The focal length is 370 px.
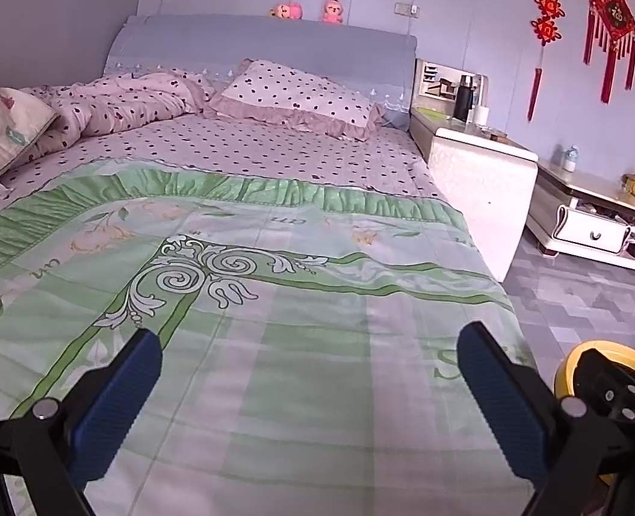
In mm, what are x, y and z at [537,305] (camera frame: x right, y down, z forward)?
(975, 229, 1433)

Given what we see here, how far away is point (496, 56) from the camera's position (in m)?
1.994

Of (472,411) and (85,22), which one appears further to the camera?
(85,22)

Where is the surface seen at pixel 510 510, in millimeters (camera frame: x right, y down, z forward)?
(165, 221, 232)

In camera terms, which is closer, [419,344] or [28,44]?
[419,344]

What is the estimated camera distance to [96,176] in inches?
30.28

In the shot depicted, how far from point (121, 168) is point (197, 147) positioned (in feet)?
1.131

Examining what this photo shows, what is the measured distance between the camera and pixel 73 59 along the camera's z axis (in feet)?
5.471

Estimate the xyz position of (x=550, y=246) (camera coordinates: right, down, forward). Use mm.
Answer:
(1367, -40, 1866)

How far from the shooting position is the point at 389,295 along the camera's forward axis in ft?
1.690

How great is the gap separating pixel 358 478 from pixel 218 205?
60.8 centimetres

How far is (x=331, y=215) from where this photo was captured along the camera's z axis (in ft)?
2.467

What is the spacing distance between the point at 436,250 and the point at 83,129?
1149mm

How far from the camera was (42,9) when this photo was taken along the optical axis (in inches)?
48.75

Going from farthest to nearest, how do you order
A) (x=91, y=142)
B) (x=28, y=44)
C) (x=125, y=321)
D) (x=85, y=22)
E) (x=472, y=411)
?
1. (x=85, y=22)
2. (x=28, y=44)
3. (x=91, y=142)
4. (x=125, y=321)
5. (x=472, y=411)

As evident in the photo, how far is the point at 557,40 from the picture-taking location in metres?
1.840

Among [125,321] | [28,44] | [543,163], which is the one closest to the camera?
[125,321]

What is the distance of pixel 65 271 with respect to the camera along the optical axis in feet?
1.465

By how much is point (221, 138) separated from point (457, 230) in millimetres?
941

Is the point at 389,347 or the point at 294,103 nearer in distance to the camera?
the point at 389,347

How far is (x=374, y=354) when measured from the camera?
41.0 centimetres

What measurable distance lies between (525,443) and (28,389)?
1.298ft

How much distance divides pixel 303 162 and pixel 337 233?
551 millimetres
